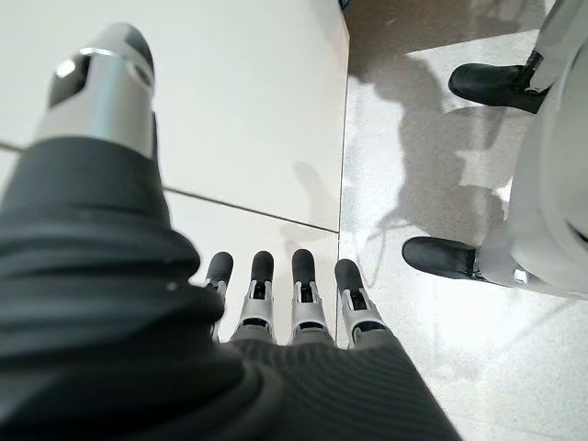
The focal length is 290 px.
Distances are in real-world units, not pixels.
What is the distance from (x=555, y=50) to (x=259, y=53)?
1.279 ft

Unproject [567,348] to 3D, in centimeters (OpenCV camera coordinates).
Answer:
(46.2, 22.9, 46.5)

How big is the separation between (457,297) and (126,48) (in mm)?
620

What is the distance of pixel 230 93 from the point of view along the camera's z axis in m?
0.233

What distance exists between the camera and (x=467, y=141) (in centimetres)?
56.1

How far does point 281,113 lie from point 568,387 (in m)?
0.605

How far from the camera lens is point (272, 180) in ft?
0.986

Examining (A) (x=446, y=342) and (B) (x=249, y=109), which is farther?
(A) (x=446, y=342)

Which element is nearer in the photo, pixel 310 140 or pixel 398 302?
pixel 310 140

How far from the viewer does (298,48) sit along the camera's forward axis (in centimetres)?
35.3

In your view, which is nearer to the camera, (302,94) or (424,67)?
(302,94)

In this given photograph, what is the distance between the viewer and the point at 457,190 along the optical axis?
555 millimetres

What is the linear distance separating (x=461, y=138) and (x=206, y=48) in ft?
1.780

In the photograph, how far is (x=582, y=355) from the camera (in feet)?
1.503

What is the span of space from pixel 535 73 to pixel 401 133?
0.214 metres

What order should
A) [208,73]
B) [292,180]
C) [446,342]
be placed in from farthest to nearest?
[446,342] → [292,180] → [208,73]

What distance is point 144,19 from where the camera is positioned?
0.534 feet

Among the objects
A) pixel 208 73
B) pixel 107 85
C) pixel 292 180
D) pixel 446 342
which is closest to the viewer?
pixel 107 85

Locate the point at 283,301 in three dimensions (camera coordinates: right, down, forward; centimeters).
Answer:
(1.0, 11.0, 32.4)

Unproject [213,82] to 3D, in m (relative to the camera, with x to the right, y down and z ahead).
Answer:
(-0.045, -0.090, 0.215)

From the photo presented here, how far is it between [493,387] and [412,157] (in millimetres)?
418

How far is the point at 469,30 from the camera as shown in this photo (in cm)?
58.4

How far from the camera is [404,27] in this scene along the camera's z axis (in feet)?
2.086
